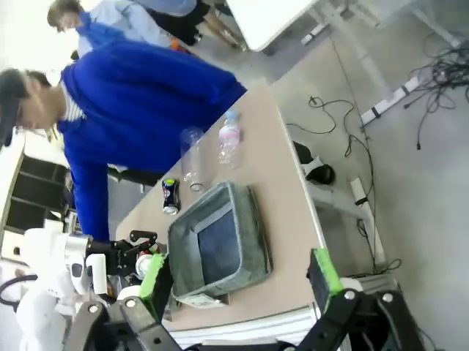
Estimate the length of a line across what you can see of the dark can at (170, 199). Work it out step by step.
Physical span ≈ 12.9 cm
Edge pixels: (170, 178), (171, 214)
Apparent span = sqrt((171 - 170)^2 + (214 - 178)^2) = 36 px
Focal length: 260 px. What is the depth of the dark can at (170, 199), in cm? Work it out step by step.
Distance from the camera = focal length * physical span / apparent span = 260 * 12.9 / 36 = 93.2 cm
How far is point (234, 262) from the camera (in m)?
0.61
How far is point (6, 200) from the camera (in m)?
4.67
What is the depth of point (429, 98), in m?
0.97
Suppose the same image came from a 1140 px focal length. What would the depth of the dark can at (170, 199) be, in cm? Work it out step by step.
Distance from the camera = focal length * physical span / apparent span = 1140 * 12.9 / 36 = 408.5 cm
